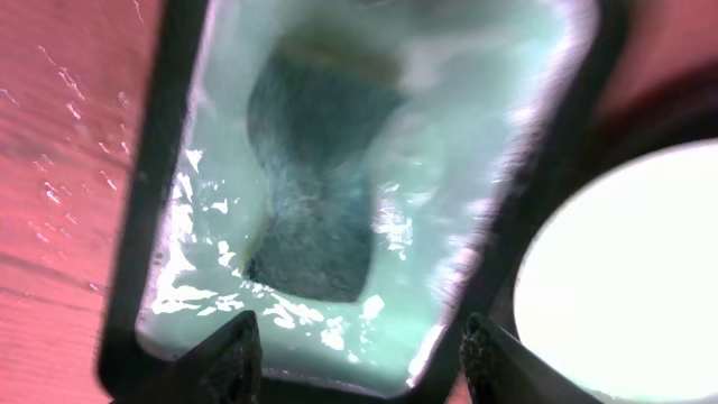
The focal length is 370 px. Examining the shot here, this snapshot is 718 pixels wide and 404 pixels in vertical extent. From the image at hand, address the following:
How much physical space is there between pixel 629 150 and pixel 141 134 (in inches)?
10.34

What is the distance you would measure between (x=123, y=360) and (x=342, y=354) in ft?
0.399

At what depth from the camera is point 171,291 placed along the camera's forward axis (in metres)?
0.202

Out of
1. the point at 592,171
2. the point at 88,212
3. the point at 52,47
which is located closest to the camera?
the point at 52,47

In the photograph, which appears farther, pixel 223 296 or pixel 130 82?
pixel 223 296

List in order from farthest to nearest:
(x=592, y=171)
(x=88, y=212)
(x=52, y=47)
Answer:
(x=592, y=171)
(x=88, y=212)
(x=52, y=47)

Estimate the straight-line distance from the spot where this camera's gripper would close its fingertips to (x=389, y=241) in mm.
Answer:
114

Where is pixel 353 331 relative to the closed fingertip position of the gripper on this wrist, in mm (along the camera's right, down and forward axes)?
(-4, 46, 130)

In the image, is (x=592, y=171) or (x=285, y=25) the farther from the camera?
(x=592, y=171)

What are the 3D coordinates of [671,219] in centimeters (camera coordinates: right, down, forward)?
(19.5, 1.0, 22.6)

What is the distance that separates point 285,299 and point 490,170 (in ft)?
0.451

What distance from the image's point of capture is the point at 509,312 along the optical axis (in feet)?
0.761

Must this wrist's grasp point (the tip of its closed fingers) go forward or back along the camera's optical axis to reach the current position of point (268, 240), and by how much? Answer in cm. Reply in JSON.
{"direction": "forward", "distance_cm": 10.1}

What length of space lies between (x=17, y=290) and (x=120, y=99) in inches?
4.90

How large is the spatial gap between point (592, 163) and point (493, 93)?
0.252 ft

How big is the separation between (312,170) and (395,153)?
0.144 ft

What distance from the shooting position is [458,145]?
0.193m

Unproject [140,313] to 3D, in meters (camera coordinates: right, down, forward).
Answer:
(-0.123, 0.062, 0.201)

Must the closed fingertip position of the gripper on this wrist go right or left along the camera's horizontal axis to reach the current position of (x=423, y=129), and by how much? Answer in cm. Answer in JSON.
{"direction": "right", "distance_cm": 3.3}

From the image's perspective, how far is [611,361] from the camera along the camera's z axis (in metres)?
0.265

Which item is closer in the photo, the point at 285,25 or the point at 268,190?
the point at 285,25

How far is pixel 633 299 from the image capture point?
0.811ft

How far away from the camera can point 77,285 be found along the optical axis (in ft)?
0.660

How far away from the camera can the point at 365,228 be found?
0.200 metres

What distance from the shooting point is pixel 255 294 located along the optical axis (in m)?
0.209

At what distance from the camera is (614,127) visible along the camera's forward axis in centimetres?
20.6

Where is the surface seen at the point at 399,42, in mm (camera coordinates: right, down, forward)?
(18, -76, 172)
